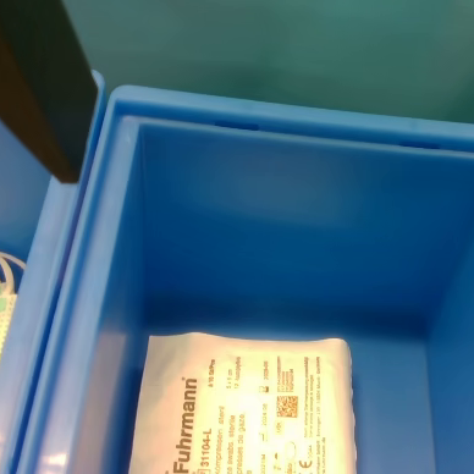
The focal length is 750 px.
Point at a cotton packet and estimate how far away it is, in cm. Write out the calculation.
Pixel: (248, 407)
Opposite edges: (138, 403), (351, 403)
Size in the image = 351 - 138 = 213 px
True size ~ 8.0 cm
Depth = focal length * true size / size in the image = 750 * 8.0 / 213 = 28.2 cm
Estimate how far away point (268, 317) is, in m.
0.332
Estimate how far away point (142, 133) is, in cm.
25.3
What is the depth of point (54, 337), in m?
0.201
